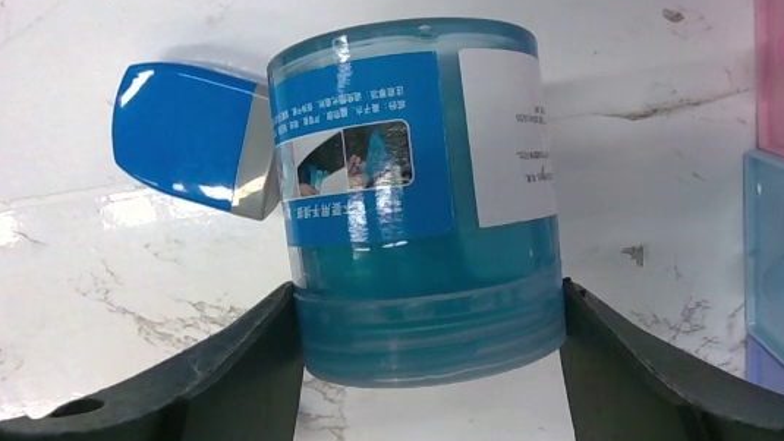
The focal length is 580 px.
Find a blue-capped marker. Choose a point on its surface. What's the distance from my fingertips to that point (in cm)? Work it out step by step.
Where the fingertips would meet: pixel (433, 299), depth ≈ 14.9 cm
Blue-capped marker: pixel (191, 126), depth ≈ 17.5 cm
Ahead = object depth − fingertip depth = 17.5 − 14.9 = 2.6 cm
Right of the fingertips ≈ -7.5 cm
Down from the fingertips ≈ -4.9 cm
Distance = √(ahead² + right² + down²) = √(2.6² + (-7.5)² + (-4.9)²) = 9.3 cm
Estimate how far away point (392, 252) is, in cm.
11.1
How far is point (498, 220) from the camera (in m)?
0.114
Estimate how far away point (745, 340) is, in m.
0.228
